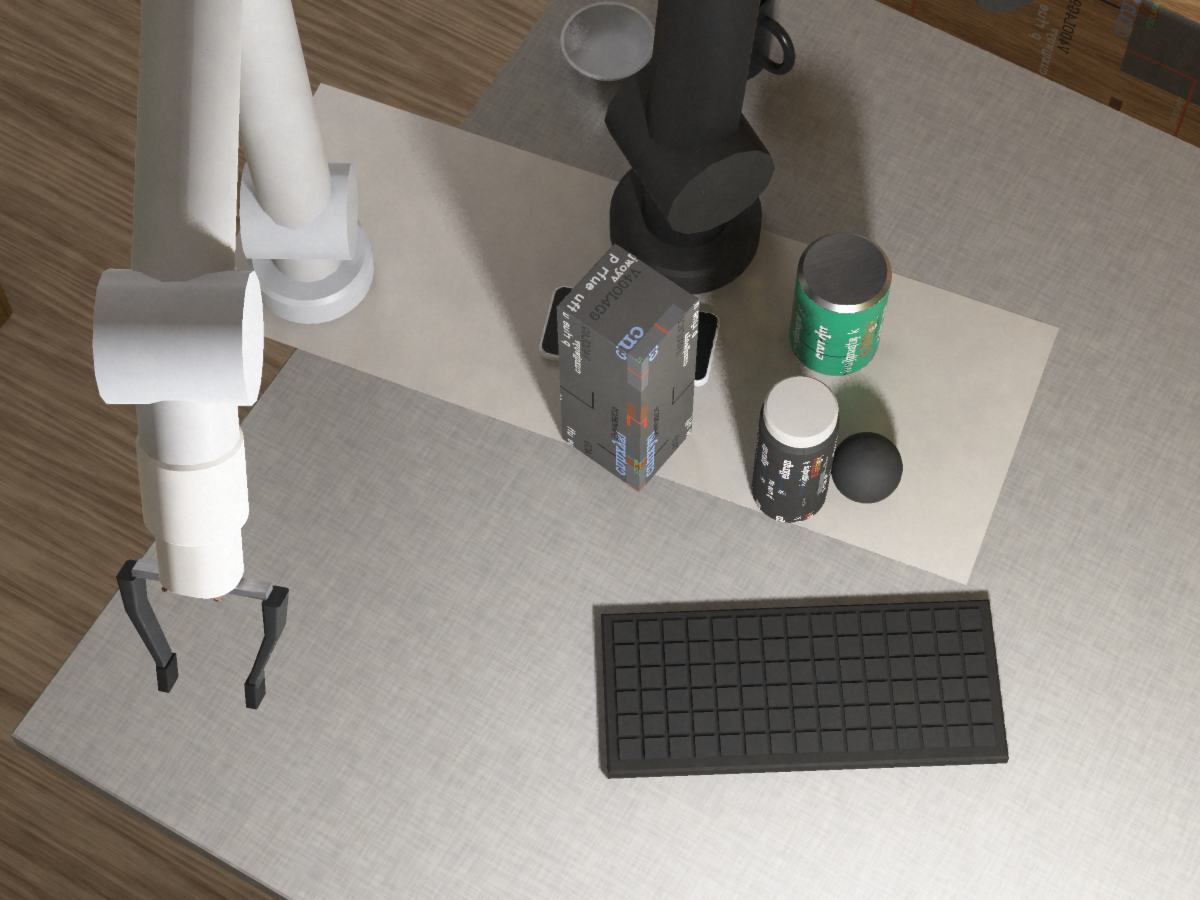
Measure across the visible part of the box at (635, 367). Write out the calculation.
Actual size ≈ 10.4 cm
Endpoints: (559, 363), (694, 371)
Size in pixels = √((694 - 559)² + (371 - 363)²) = 135 px
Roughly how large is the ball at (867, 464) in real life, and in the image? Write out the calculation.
Actual size ≈ 5.5 cm
Endpoints: (861, 502), (873, 433)
Size in pixels = √((873 - 861)² + (502 - 433)²) = 70 px
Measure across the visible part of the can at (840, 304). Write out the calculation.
Actual size ≈ 7.2 cm
Endpoints: (794, 295), (884, 313)
Size in pixels = √((884 - 794)² + (313 - 295)²) = 92 px
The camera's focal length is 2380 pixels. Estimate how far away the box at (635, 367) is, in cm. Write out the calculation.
Distance = focal length × actual size / size in pixels = 2380 × 10.4 / 135 = 183.3 cm
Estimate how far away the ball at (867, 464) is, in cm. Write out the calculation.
Distance = focal length × actual size / size in pixels = 2380 × 5.5 / 70 = 187.0 cm
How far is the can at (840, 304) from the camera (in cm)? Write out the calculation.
Distance = focal length × actual size / size in pixels = 2380 × 7.2 / 92 = 186.3 cm
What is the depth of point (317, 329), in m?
1.971
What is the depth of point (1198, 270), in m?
1.993
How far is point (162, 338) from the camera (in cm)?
133.6
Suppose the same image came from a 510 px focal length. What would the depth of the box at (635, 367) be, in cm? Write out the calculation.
Distance = focal length × actual size / size in pixels = 510 × 10.4 / 135 = 39.3 cm
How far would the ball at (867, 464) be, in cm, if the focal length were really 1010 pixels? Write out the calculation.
Distance = focal length × actual size / size in pixels = 1010 × 5.5 / 70 = 79.4 cm
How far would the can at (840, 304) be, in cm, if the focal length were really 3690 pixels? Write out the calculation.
Distance = focal length × actual size / size in pixels = 3690 × 7.2 / 92 = 288.8 cm
